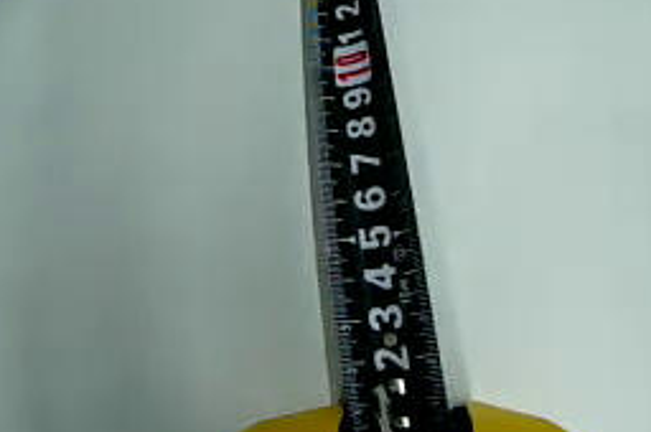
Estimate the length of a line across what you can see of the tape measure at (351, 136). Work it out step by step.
Physical size ~ 2.3 cm
Edges: (312, 143), (397, 129)
Size in the image = sqrt((397 - 312)**2 + (143 - 129)**2) = 86 px
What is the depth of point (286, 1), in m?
0.176
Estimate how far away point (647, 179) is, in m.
0.153
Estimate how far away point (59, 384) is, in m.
0.126
